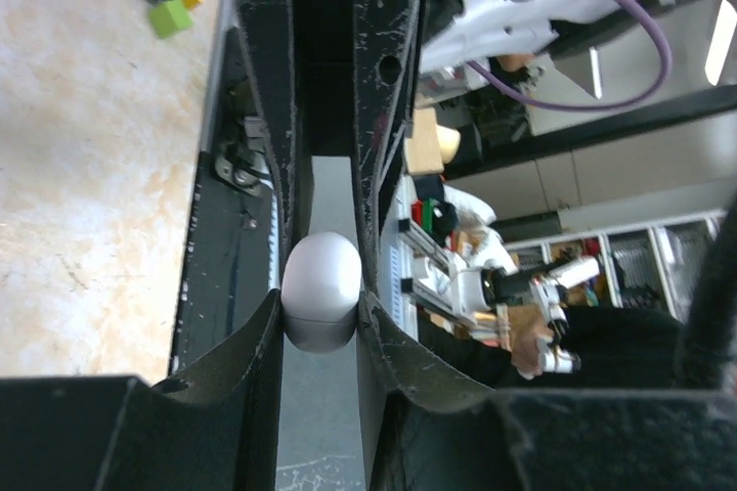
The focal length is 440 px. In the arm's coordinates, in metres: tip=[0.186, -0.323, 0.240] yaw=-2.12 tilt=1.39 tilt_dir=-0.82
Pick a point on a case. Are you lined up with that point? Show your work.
Case: pixel (321, 292)
Going straight down, the gripper lands at: (12, 354)
Error right in the image ~ -0.021 m (measured in the arm's xy plane; from this camera angle, the point appears right of the landing spot)
Error up in the image ~ -0.004 m
Image right, in the arm's axes = (cos(yaw), sin(yaw)) = (cos(-2.12), sin(-2.12)) = (-0.522, -0.853)
Image up, in the arm's axes = (-sin(yaw), cos(yaw)) = (0.853, -0.522)
Move = error right * image right + error up * image up = -0.021 * (-0.522, -0.853) + (-0.004) * (0.853, -0.522) = (0.008, 0.020) m
New position = tip + move = (0.186, -0.323) + (0.008, 0.020) = (0.194, -0.303) m
Length of the move = sqrt(0.008**2 + 0.020**2) = 0.022 m
Lined up (within 0.02 m)? 0.022 >= 0.02, so no
